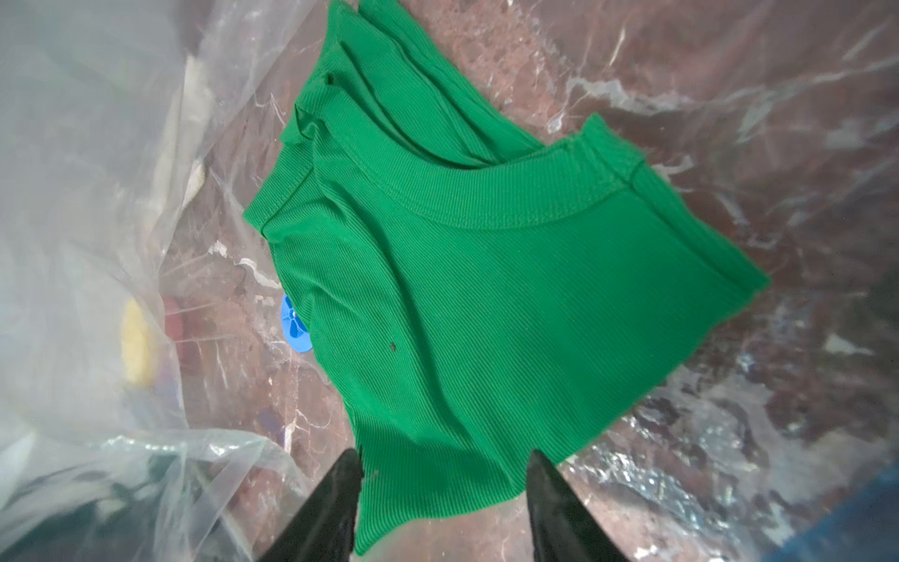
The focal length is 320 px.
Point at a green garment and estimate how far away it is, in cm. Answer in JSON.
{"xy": [504, 276], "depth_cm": 14.4}
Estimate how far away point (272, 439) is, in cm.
27.5
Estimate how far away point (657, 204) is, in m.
0.116
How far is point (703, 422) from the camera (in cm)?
11.5
